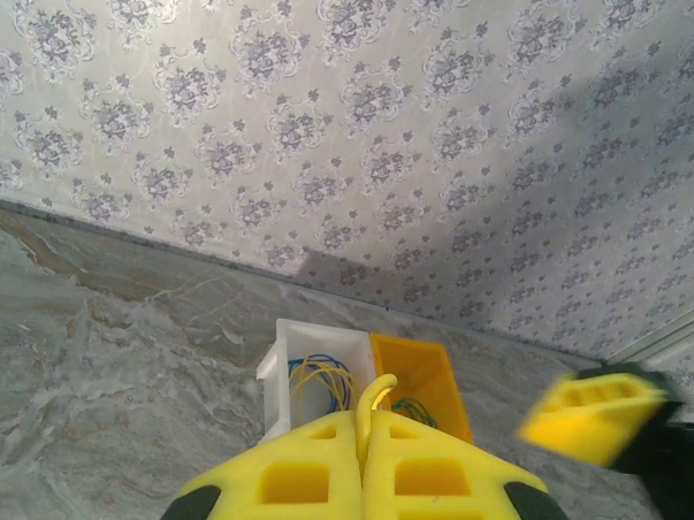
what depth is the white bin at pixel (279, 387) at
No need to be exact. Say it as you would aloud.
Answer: Eighteen inches
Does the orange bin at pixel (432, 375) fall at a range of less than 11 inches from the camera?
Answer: Nope
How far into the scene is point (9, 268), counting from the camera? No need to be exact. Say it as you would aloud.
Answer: Nineteen inches
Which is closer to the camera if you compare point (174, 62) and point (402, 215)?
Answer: Point (174, 62)
